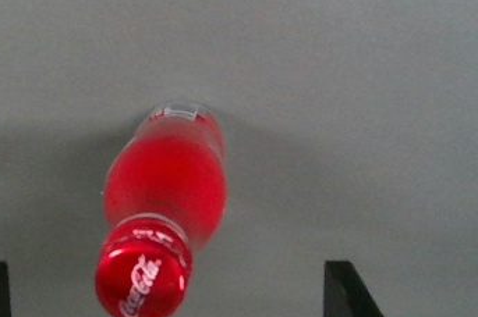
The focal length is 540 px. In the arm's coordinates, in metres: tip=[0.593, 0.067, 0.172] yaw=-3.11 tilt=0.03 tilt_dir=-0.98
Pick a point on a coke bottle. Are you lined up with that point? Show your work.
Coke bottle: pixel (162, 213)
Going straight down, the gripper lands at: (160, 270)
Offset right in the picture ~ -0.001 m
Offset up in the picture ~ 0.011 m
Picture right, in the arm's axes = (cos(yaw), sin(yaw)) = (cos(-3.11), sin(-3.11)) = (-1.000, -0.032)
Picture up, in the arm's axes = (-sin(yaw), cos(yaw)) = (0.032, -1.000)
Move = offset right * picture right + offset up * picture up = -0.001 * (-1.000, -0.032) + 0.011 * (0.032, -1.000) = (0.001, -0.011) m
Target = tip + move = (0.593, 0.067) + (0.001, -0.011) = (0.594, 0.056) m
Distance to move = sqrt(0.001**2 + (-0.011)**2) = 0.011 m
Lined up (within 0.02 m)? 0.011 < 0.02, so yes
